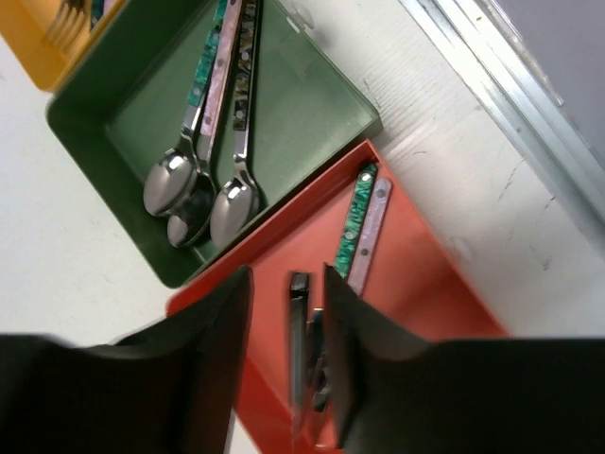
What's the depth of the green bin at pixel [293, 103] in this frame?

29.5 cm

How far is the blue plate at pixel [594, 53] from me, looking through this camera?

I can't spot any blue plate.

Find the distance between the point at [248, 126] and the camera.

30.0 cm

Do you have the red-orange bin in sight? (Y/N)

Y

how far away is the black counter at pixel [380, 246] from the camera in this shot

I can't find the black counter in this picture.

Distance of the point at [189, 61] from the lens?

31.5 cm

